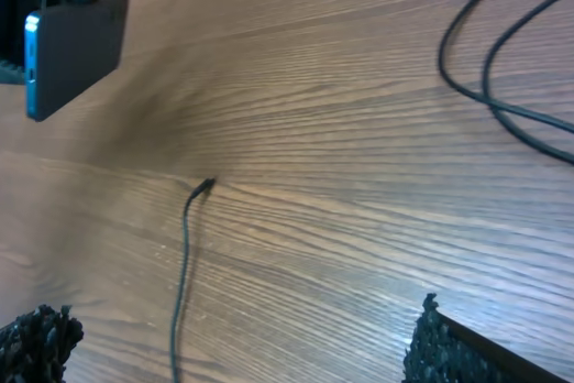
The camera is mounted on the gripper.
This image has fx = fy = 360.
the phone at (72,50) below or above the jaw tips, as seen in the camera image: Above.
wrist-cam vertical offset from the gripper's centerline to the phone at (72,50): 0.061 m up.
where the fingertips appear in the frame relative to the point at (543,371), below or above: Above.
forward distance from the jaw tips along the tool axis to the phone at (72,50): 0.213 m.
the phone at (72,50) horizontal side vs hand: Left.
